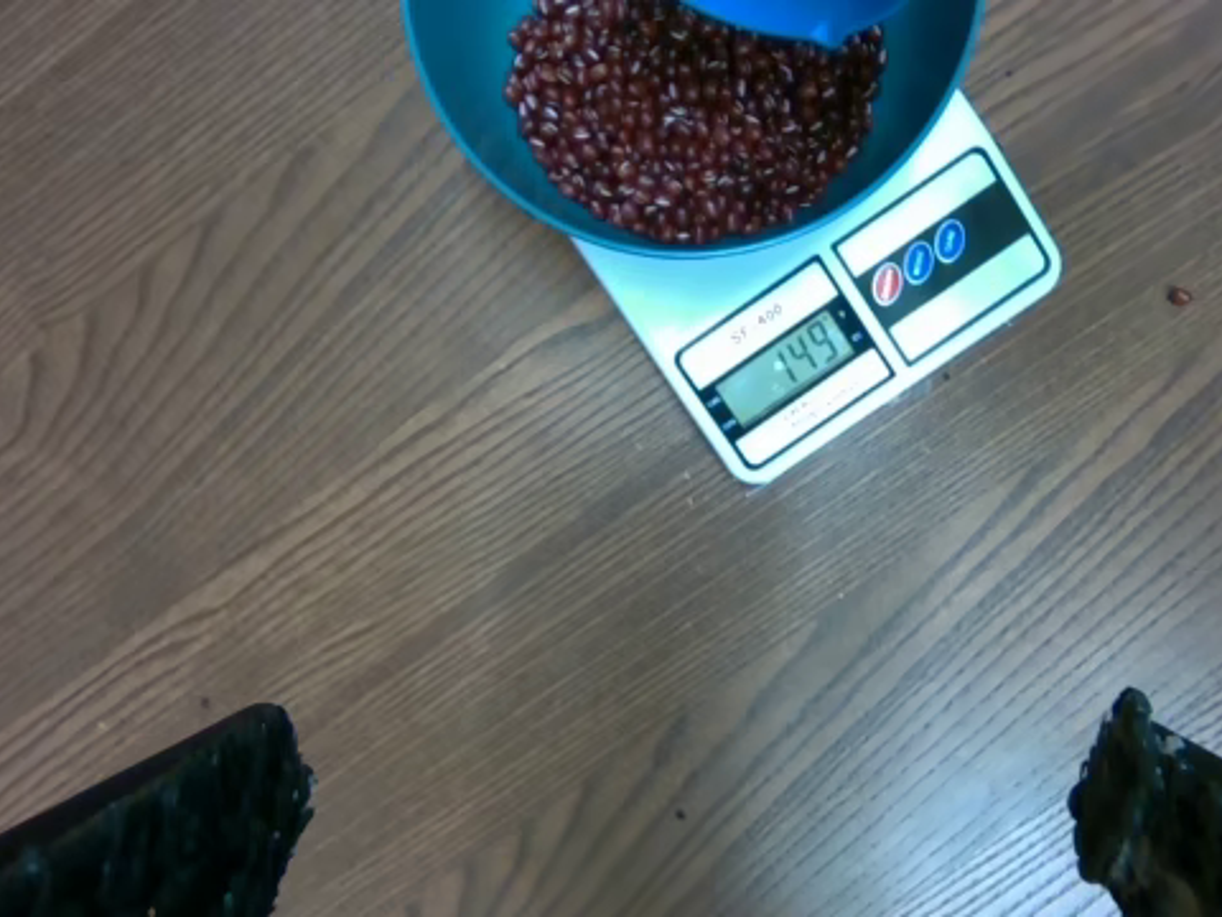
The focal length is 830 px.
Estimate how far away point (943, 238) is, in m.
0.316
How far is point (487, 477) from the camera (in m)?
0.345
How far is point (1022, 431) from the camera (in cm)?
33.7
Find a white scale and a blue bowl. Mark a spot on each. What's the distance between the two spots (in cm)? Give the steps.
White scale: at (793, 332), depth ≈ 32.1 cm
Blue bowl: at (469, 85), depth ≈ 26.4 cm
Offset across the image ≈ 13.0 cm
Depth offset = 32.1 - 26.4 = 5.7 cm
Total distance = sqrt(offset across the image^2 + depth offset^2) = sqrt(13.0^2 + 5.7^2) = 14.2 cm
